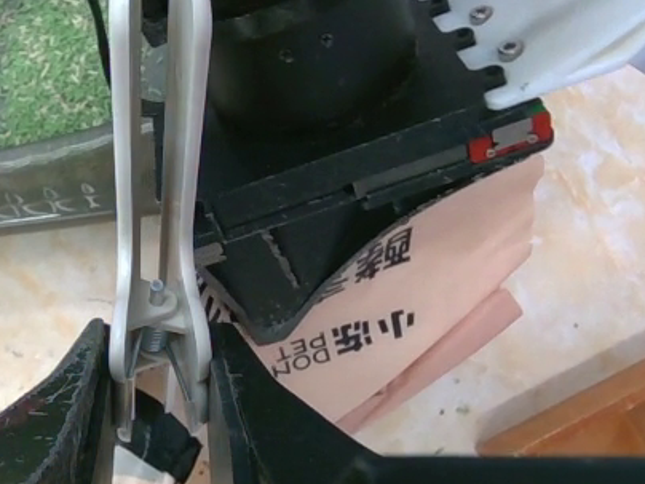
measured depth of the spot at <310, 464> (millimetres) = 77
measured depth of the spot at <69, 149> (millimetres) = 304
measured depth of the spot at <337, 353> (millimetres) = 280
